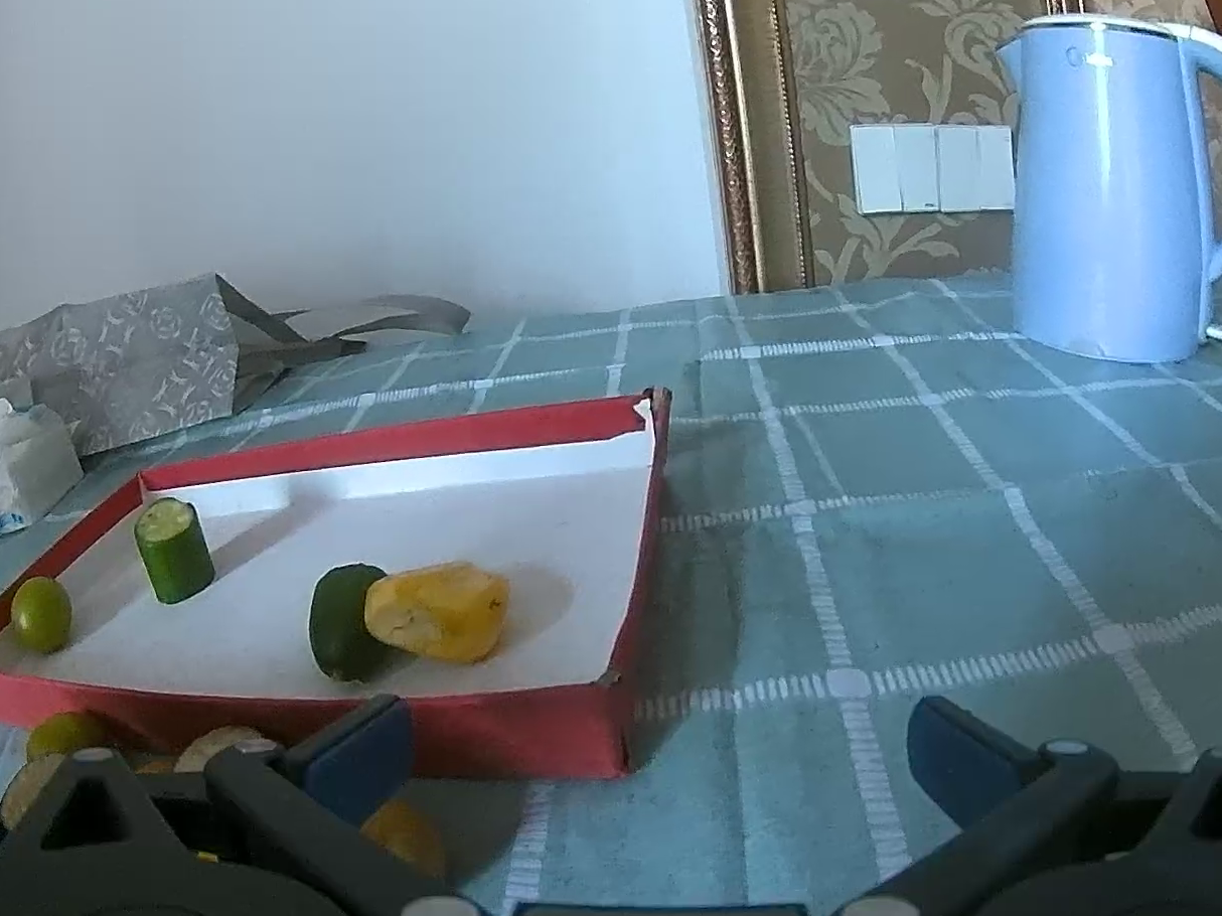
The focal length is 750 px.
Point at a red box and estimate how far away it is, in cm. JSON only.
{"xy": [562, 482], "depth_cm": 34.5}
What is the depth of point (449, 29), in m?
0.658
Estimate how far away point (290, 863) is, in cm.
6.5
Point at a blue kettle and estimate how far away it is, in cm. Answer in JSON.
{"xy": [1121, 259], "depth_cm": 39.8}
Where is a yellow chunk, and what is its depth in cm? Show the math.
Position in the image: (450, 609)
Edges: (428, 657), (441, 564)
Size in pixels = √((441 - 428)² + (657 - 564)²) = 94 px
Real size ≈ 3.1 cm
Distance from the camera = focal length × real size / size in pixels = 750 × 3.1 / 94 = 24.7 cm
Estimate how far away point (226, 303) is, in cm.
50.7
